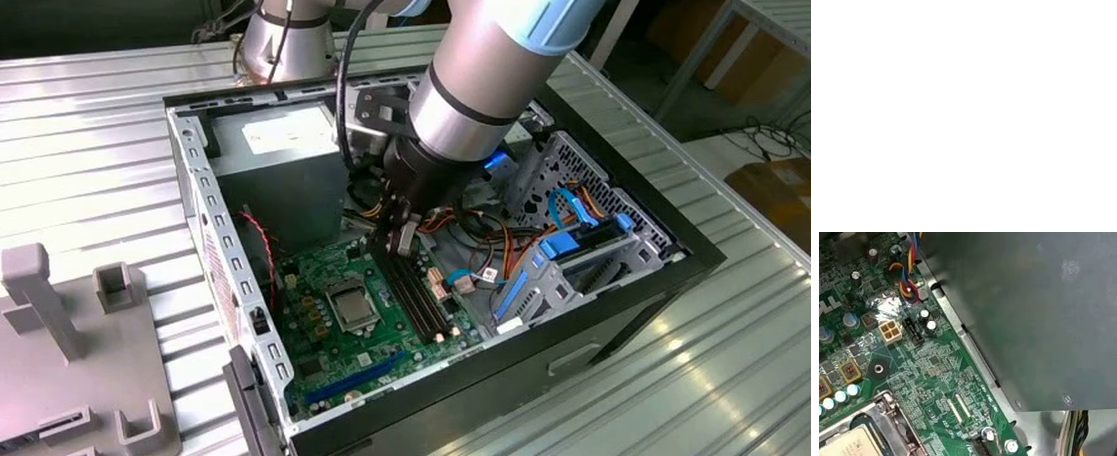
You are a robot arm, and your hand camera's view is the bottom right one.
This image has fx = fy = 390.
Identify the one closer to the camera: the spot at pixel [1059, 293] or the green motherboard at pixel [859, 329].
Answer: The spot at pixel [1059, 293]
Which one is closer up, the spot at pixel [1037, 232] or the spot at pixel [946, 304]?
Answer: The spot at pixel [1037, 232]
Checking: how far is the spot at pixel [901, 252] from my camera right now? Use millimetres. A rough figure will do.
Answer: 231 millimeters
